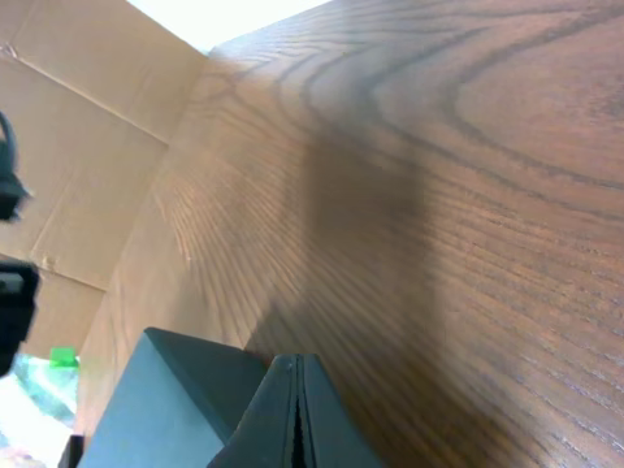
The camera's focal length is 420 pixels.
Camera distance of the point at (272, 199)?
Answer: 15.7 in.
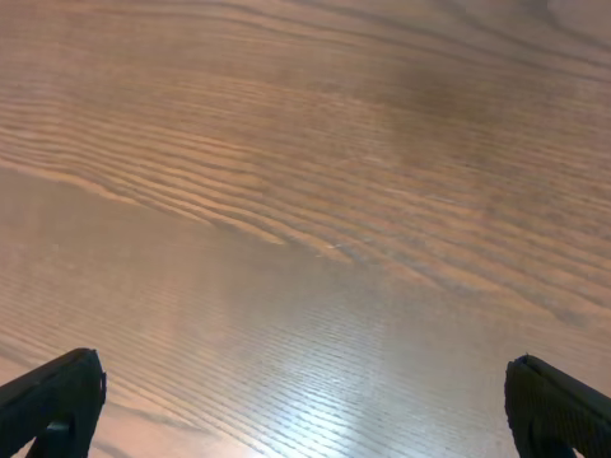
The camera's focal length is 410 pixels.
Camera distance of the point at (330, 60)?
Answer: 14.9 in.
